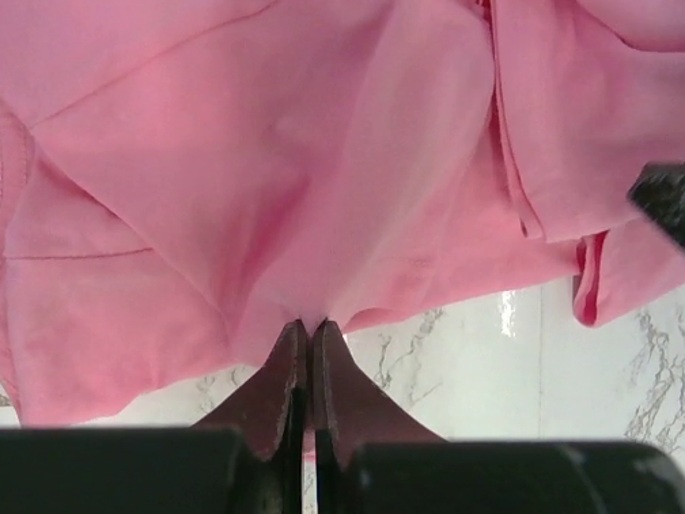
If I'm looking through this camera, how far away is pixel <426, 294>?
1. 22.5cm 2. 11.7cm
Answer:
1
what depth is pixel <252, 50> at
1. 19.1cm 2. 12.2cm
Answer:
1
Find the distance between pixel <136, 288> and the camera.
1. 19.1cm 2. 12.4cm
Answer:
1
Compute the depth of pixel <118, 44> in camera coordinates.
1. 17.6cm 2. 31.6cm
Answer:
1
Need depth of pixel <495, 418> from the camera.
1. 42.6cm 2. 25.9cm 3. 70.0cm 4. 114.9cm
Answer:
2
